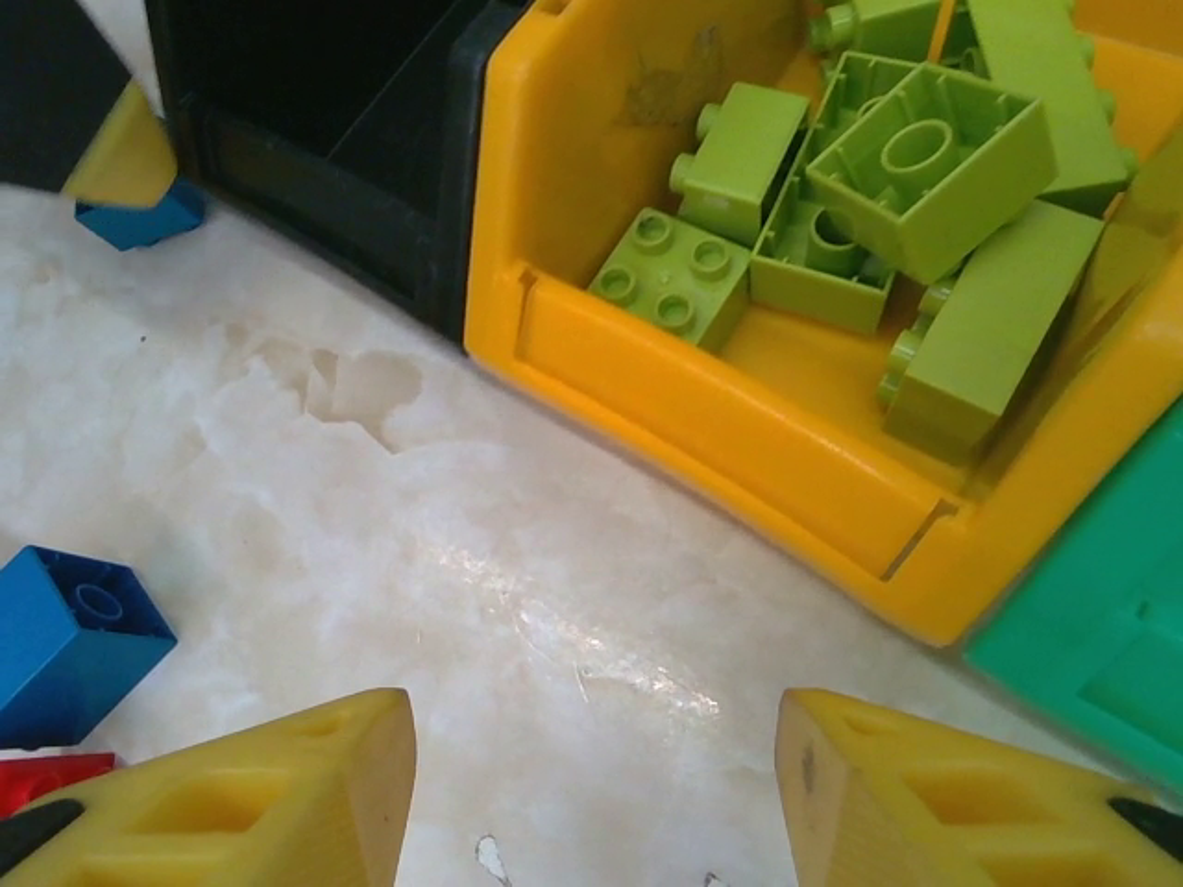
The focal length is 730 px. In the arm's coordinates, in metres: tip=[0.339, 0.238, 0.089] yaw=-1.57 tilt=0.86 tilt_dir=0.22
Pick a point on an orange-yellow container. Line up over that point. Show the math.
Orange-yellow container: at (740, 444)
Going straight down, the gripper lands at: (679, 732)
Offset right in the image ~ 0.021 m
Offset up in the image ~ 0.052 m
Image right, in the arm's axes = (cos(yaw), sin(yaw)) = (cos(-1.57), sin(-1.57)) = (0.001, -1.000)
Image up, in the arm's axes = (-sin(yaw), cos(yaw)) = (1.000, 0.001)
Move = offset right * image right + offset up * image up = 0.021 * (0.001, -1.000) + 0.052 * (1.000, 0.001) = (0.052, -0.021) m
Target = tip + move = (0.339, 0.238) + (0.052, -0.021) = (0.391, 0.217) m
Length of the move = sqrt(0.052**2 + (-0.021)**2) = 0.056 m
Lined up before moving (within 0.02 m)? 0.056 >= 0.02, so no
